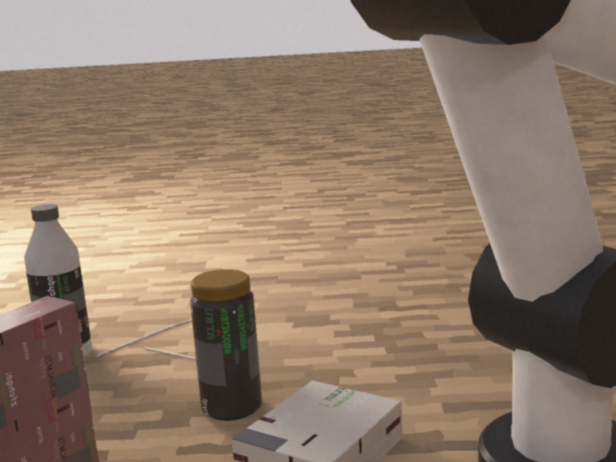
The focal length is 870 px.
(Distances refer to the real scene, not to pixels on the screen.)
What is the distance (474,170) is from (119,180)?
1.479m

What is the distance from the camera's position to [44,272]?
0.990 meters

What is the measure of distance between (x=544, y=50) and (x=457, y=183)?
3.982 ft

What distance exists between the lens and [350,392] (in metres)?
0.816

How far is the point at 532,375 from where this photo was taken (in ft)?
2.207

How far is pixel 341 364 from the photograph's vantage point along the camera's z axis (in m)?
0.969

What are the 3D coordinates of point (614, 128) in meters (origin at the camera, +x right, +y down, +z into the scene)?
(0.794, -0.265, 2.257)

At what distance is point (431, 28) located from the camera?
1.777ft

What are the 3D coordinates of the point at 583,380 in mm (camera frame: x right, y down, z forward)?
(203, 110, 637)

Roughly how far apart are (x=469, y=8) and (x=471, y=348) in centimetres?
56.5

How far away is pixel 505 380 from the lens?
0.908 m

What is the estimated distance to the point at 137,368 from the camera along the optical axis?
3.248 ft

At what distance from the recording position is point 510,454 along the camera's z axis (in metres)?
0.702

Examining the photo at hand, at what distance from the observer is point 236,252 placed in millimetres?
1402

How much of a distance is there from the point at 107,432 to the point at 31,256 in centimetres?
24.8

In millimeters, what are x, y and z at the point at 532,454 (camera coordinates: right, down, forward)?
(179, 178, 691)
